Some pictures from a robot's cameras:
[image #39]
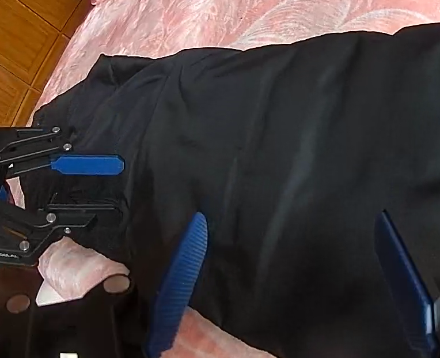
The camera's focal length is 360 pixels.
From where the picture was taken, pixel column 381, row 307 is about 130 mm away.
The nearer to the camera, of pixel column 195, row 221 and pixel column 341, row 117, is pixel column 195, row 221.
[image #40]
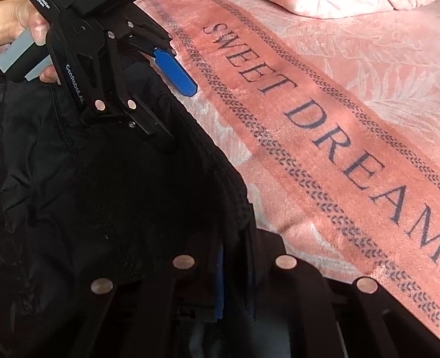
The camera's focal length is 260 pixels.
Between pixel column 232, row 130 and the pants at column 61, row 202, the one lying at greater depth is pixel column 232, row 130.
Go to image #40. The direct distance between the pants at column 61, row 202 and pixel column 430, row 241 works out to 300 mm.
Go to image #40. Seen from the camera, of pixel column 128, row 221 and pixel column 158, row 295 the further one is pixel column 128, row 221.
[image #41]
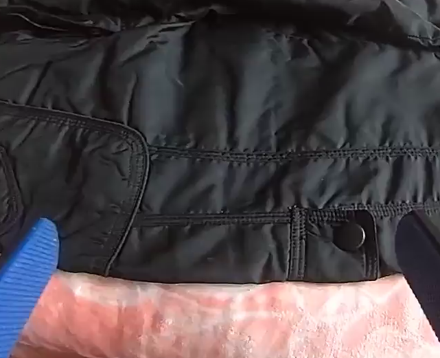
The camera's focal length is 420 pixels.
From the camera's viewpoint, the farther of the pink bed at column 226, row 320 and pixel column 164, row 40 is pixel column 164, row 40.
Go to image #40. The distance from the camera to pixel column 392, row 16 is 381 mm.
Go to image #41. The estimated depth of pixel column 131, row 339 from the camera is 252 mm.
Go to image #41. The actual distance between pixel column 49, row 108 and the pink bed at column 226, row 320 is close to 207 mm.
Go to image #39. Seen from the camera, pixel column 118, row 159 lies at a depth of 268 mm.
